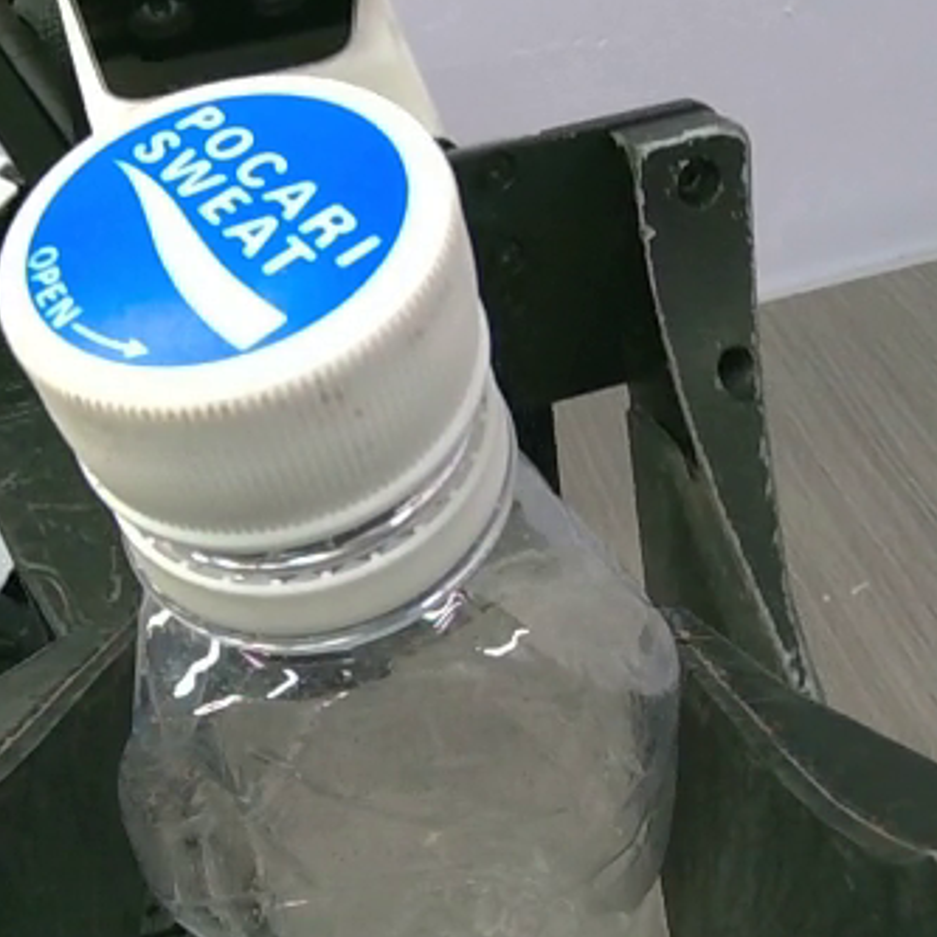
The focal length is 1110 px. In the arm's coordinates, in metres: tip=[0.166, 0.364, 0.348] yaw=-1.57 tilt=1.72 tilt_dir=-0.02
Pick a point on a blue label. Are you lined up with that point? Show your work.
Blue label: at (232, 220)
Going straight down, the gripper lands: below the picture
Offset right in the picture: about 0.001 m
Offset up in the picture: about -0.032 m, after correcting for the viewing angle (in raw pixels, the point is above the landing spot)
Picture right, in the arm's axes = (cos(yaw), sin(yaw)) = (cos(-1.57), sin(-1.57)) = (0.001, -1.000)
Picture up, in the arm's axes = (-sin(yaw), cos(yaw)) = (1.000, 0.001)
Move = offset right * picture right + offset up * picture up = 0.001 * (0.001, -1.000) + (-0.032) * (1.000, 0.001) = (-0.032, -0.001) m
Goal = tip + move = (0.166, 0.364) + (-0.032, -0.001) = (0.134, 0.363) m
Distance to move = sqrt((-0.032)^2 + (-0.001)^2) = 0.032 m
Lined up (within 0.02 m)? 0.032 >= 0.02, so no
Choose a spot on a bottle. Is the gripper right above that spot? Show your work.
Bottle: at (400, 758)
Going straight down, the gripper lands: below the picture
Offset right in the picture: about 0.005 m
Offset up in the picture: about -0.043 m, after correcting for the viewing angle (in raw pixels, the point is above the landing spot)
Picture right, in the arm's axes = (cos(yaw), sin(yaw)) = (cos(-1.57), sin(-1.57)) = (0.001, -1.000)
Picture up, in the arm's axes = (-sin(yaw), cos(yaw)) = (1.000, 0.001)
Move = offset right * picture right + offset up * picture up = 0.005 * (0.001, -1.000) + (-0.043) * (1.000, 0.001) = (-0.043, -0.005) m
Goal = tip + move = (0.166, 0.364) + (-0.043, -0.005) = (0.123, 0.359) m
Distance to move = sqrt((-0.043)^2 + (-0.005)^2) = 0.043 m
Lined up (within 0.02 m)? 0.043 >= 0.02, so no
